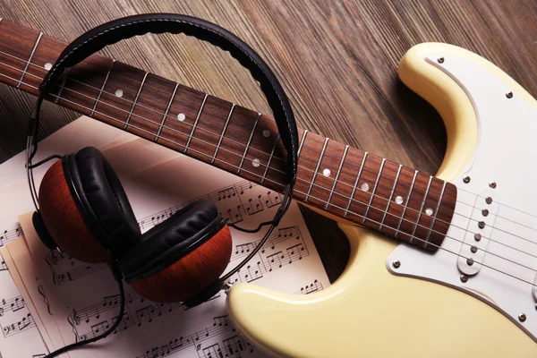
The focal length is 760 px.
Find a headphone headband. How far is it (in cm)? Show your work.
Position in the image: (195, 31)
Edge pixels: (80, 35), (286, 98)
Size in the image = √((286 − 80)² + (98 − 35)²) = 215 px
True size ≈ 16.5 cm
Distance from the camera = focal length × true size ÷ size in the image = 760 × 16.5 ÷ 215 = 58.3 cm
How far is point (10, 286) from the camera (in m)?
0.65
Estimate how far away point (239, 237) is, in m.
0.67
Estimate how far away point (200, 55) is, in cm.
69.0
